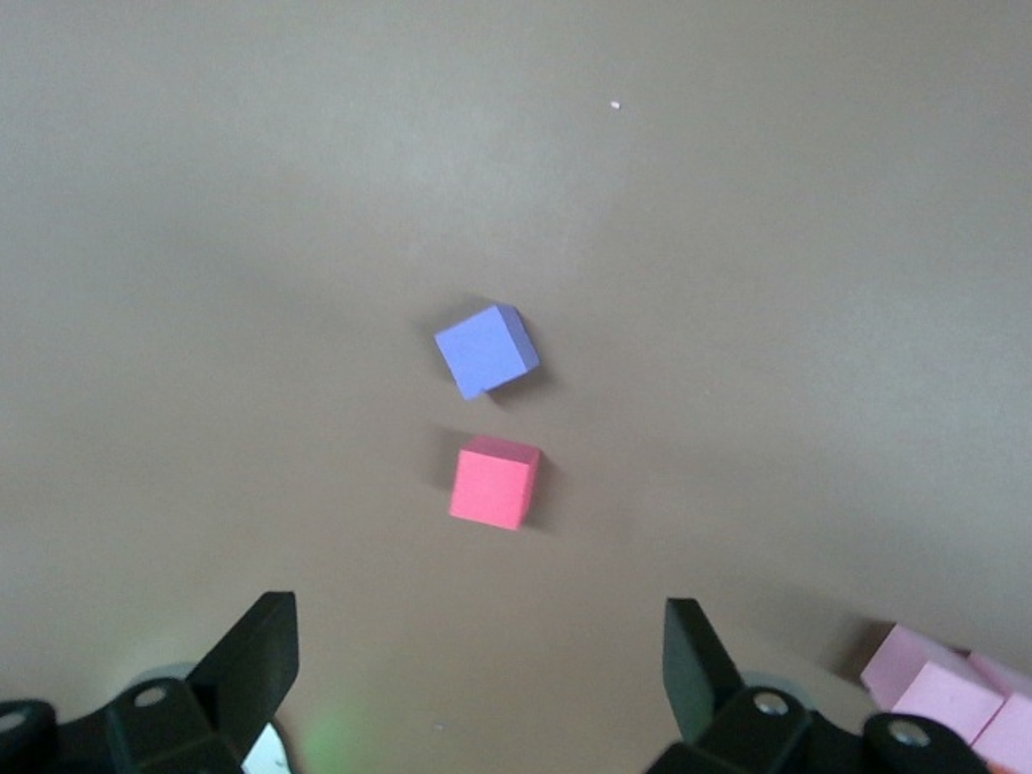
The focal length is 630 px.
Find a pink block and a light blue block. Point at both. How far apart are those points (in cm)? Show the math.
Pink block: pixel (495, 474), depth ≈ 52.2 cm
Light blue block: pixel (489, 350), depth ≈ 50.7 cm
Offset across the image ≈ 10.2 cm
Depth offset = 52.2 − 50.7 = 1.5 cm
Distance = √(offset across the image² + depth offset²) = √(10.2² + 1.5²) = 10.3 cm
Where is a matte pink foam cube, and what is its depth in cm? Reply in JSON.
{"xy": [915, 676], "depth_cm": 48.3}
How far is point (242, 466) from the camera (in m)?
0.631
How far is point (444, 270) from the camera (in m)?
0.565
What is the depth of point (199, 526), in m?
0.649
